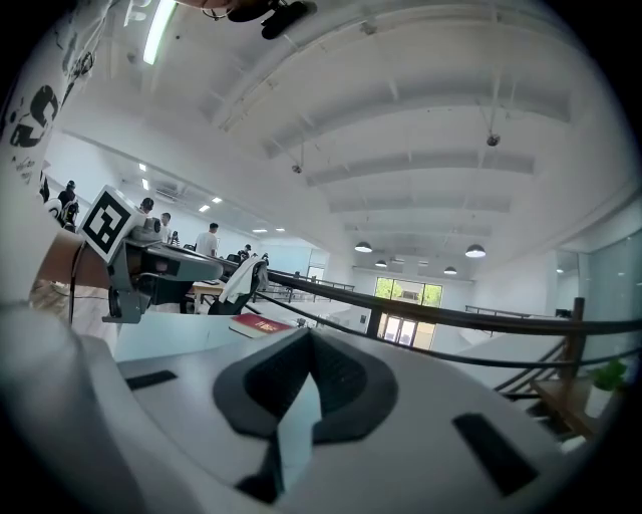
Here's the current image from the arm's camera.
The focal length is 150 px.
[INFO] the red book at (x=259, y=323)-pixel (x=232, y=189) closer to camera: red book at (x=259, y=323)
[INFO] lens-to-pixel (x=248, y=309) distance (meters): 1.46
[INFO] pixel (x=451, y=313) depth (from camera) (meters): 0.58
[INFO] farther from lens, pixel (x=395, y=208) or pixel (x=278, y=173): pixel (x=395, y=208)
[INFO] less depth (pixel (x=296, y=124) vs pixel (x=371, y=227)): pixel (x=296, y=124)
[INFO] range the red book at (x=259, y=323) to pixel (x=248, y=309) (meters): 0.95
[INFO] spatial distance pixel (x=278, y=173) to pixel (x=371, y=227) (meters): 3.75
